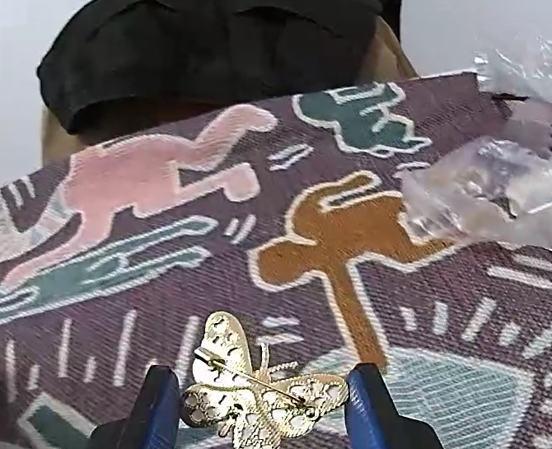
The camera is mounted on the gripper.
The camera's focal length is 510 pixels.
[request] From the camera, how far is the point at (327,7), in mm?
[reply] about 602 mm
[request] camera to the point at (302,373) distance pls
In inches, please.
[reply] about 9.9 in
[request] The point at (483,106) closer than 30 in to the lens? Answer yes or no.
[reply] yes
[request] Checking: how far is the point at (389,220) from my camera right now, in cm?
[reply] about 33.9 cm
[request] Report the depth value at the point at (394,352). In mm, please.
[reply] about 251 mm
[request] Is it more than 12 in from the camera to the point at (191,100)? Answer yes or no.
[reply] yes
